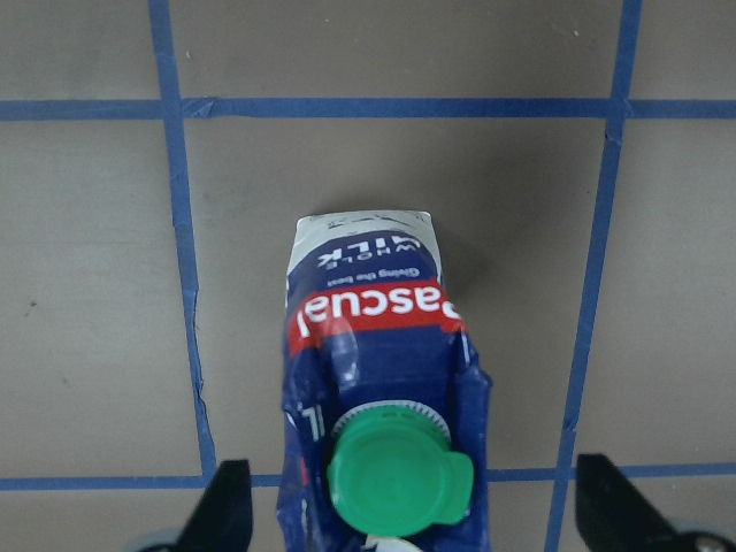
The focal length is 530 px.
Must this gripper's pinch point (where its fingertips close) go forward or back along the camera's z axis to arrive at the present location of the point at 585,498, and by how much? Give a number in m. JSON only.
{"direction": "back", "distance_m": 0.021}

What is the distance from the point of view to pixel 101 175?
28.8 cm

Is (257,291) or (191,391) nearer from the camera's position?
(257,291)

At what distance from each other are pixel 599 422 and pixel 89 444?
13.17 inches

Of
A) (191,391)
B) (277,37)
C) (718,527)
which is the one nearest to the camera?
(277,37)

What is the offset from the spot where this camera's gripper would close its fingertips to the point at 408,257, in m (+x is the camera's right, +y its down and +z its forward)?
(-0.001, -0.065, 0.002)

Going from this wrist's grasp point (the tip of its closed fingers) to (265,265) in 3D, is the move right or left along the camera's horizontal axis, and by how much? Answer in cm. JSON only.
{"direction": "left", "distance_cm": 7.4}

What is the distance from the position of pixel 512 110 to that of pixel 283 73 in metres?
0.12

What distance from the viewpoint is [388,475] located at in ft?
0.42

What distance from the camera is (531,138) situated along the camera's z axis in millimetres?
289

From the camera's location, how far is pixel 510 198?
0.30 metres

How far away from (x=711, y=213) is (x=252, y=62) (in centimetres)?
26.9

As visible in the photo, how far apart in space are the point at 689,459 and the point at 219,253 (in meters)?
0.34

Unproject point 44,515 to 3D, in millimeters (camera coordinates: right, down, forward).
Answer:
(-227, 167, 363)

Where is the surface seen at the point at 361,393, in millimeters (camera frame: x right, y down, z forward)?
(-3, 31, 135)

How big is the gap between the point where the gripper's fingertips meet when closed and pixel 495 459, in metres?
0.22

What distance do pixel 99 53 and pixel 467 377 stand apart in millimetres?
252

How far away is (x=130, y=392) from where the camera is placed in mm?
333

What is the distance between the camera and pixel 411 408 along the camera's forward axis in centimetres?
13.4

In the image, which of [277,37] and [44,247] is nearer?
[277,37]

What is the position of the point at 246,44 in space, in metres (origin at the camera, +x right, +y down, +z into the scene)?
(-0.065, -0.116, 0.269)

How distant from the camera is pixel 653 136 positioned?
29.0cm

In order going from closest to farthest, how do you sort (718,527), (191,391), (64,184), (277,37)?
(277,37) → (64,184) → (191,391) → (718,527)

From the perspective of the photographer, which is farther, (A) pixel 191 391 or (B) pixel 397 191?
(A) pixel 191 391

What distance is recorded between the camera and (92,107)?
0.28 m

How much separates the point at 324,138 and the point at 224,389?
16.7cm

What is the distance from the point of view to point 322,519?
13.0 cm
